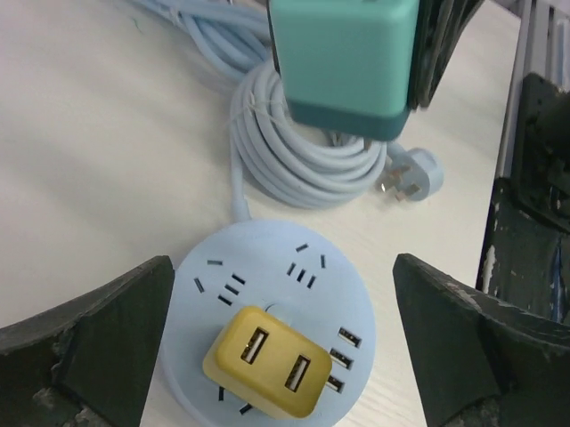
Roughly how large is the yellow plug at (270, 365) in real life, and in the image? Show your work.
Physical span ~ 4.0 cm
Edge pixels: (220, 334), (319, 396)
Span in the image = sqrt((319 - 220)**2 + (396 - 334)**2) = 117 px
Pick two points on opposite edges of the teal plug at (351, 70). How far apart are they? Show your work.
Physical span ~ 4.0 cm
Edge pixels: (279, 70), (410, 70)
Span in the image = 410 - 279 = 131 px
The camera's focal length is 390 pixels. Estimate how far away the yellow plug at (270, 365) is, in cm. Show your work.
Depth = focal length * physical span / span in the image = 390 * 4.0 / 117 = 13.3 cm
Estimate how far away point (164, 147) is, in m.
0.24
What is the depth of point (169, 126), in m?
0.25
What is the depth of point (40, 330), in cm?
7.9
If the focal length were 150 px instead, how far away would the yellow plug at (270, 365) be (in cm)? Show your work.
Depth = focal length * physical span / span in the image = 150 * 4.0 / 117 = 5.1 cm
